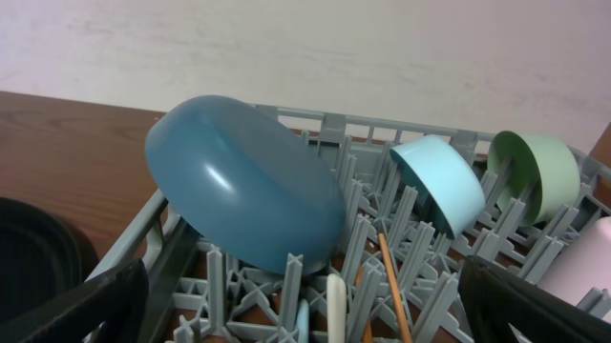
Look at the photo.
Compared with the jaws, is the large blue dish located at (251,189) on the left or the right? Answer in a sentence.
With respect to the fingers, the large blue dish located at (251,189) is located on the left.
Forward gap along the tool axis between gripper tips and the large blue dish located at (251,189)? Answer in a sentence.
Ignoring sideways offset, the large blue dish located at (251,189) is ahead of the fingertips along the approach axis by 11.5 centimeters.
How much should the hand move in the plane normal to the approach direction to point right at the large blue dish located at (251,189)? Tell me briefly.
Move the gripper 3.5 centimeters left and 2.8 centimeters down.
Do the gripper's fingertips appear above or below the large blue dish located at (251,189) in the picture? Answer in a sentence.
In the picture, the gripper's fingertips are below the large blue dish located at (251,189).
